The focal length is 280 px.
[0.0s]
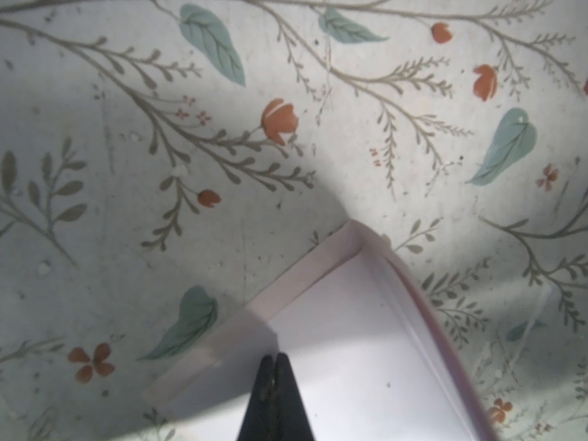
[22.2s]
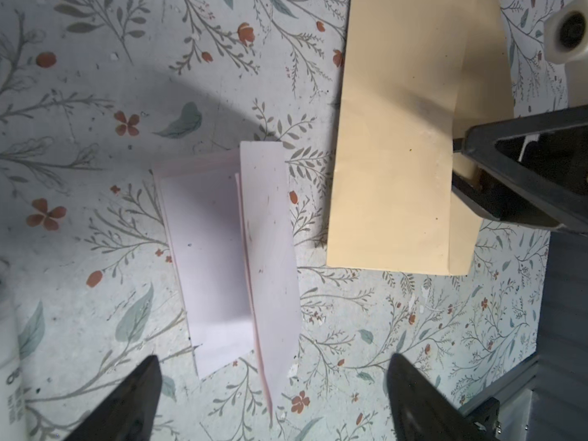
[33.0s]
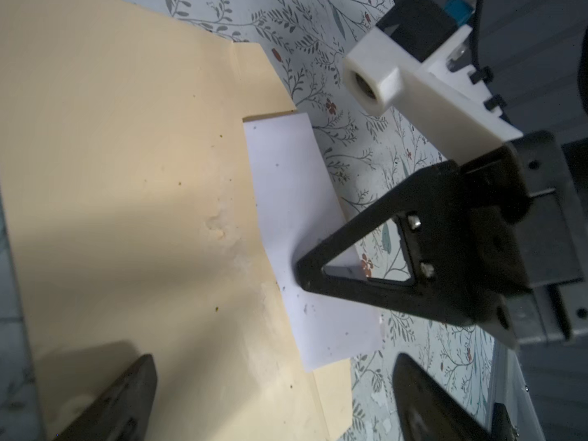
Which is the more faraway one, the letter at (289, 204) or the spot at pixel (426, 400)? the letter at (289, 204)
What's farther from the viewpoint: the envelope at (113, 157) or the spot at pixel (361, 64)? the spot at pixel (361, 64)
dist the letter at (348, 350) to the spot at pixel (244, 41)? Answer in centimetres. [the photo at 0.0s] 10.4 cm
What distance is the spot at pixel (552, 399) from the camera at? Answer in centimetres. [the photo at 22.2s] 59.9 cm
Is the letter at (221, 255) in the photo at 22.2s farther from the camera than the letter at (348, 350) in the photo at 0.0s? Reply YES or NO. YES
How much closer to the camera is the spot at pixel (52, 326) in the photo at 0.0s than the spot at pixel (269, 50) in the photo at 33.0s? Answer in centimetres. 11.3 cm
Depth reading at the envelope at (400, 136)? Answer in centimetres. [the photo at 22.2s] 22.1 cm
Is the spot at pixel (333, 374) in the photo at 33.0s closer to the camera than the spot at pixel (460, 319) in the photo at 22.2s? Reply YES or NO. YES
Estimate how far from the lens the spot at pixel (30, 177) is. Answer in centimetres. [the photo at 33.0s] 8.1 cm
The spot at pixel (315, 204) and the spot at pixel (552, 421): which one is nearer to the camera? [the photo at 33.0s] the spot at pixel (315, 204)
